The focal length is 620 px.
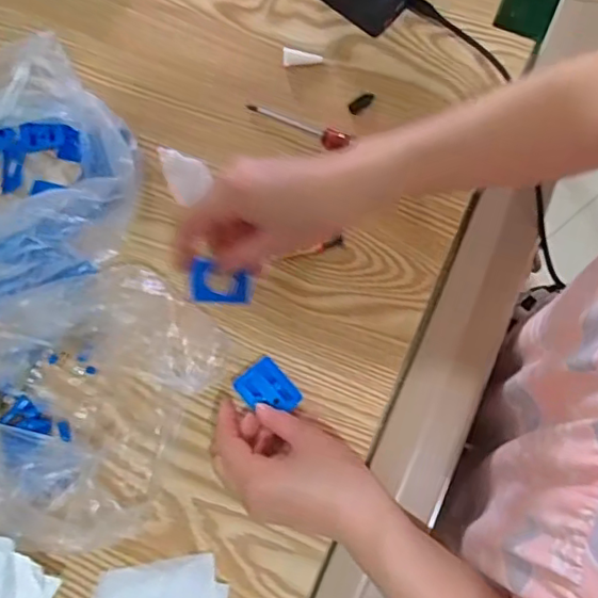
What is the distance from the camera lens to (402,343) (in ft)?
1.579

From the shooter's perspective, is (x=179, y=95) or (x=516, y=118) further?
(x=179, y=95)

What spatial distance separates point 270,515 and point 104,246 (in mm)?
246

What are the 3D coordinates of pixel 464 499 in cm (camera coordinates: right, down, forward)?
(14.8, 17.8, 53.4)

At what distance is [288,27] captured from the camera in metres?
0.561

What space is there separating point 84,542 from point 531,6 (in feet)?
1.874

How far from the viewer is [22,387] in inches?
20.56

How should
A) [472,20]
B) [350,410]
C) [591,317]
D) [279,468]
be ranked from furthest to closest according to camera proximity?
1. [472,20]
2. [350,410]
3. [279,468]
4. [591,317]

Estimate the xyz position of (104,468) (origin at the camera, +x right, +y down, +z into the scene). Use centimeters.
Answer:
(-14.1, 12.7, 49.4)

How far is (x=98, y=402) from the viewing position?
0.508 meters

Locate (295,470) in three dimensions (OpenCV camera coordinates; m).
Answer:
(0.000, 0.109, 0.401)

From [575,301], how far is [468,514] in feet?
0.723

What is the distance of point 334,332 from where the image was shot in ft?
1.614

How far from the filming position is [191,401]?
499mm

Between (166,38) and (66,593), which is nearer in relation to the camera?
(66,593)

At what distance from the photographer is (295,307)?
1.642 feet

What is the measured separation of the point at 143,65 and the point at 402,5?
0.775ft

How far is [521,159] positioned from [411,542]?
0.262 meters

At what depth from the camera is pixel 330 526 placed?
1.319 ft

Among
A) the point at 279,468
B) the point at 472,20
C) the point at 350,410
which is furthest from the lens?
the point at 472,20

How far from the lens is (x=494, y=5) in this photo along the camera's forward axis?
0.535 meters

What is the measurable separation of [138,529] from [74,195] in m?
0.250

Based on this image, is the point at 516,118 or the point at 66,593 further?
the point at 66,593
